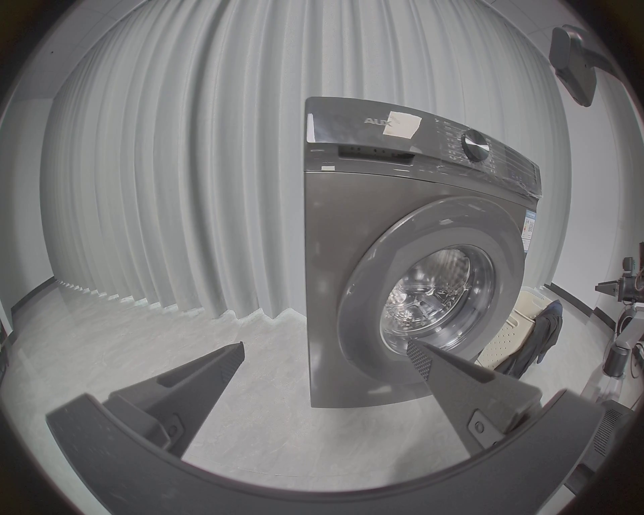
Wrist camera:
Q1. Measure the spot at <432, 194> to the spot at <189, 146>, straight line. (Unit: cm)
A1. 96.3 cm

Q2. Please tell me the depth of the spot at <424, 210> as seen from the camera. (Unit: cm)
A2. Its depth is about 23.4 cm.

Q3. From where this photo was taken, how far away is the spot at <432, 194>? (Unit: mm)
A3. It's about 252 mm away.

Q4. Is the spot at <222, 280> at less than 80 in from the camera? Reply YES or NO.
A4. YES

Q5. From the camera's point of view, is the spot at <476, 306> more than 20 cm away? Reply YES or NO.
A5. YES

